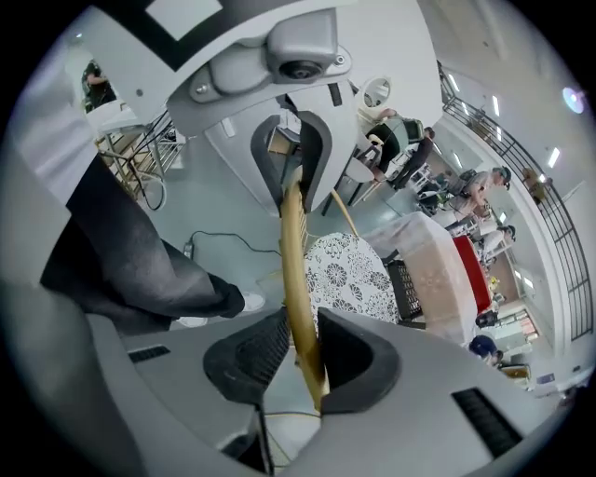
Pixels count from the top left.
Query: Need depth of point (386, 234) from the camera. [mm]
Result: 710 mm.
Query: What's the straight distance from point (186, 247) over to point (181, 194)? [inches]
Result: 18.1 in.
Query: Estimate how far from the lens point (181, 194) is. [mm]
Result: 823 mm.
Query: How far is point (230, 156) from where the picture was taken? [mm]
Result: 83 mm.
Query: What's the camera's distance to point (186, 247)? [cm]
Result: 67.8 cm.
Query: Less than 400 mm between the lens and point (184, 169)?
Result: Nope.
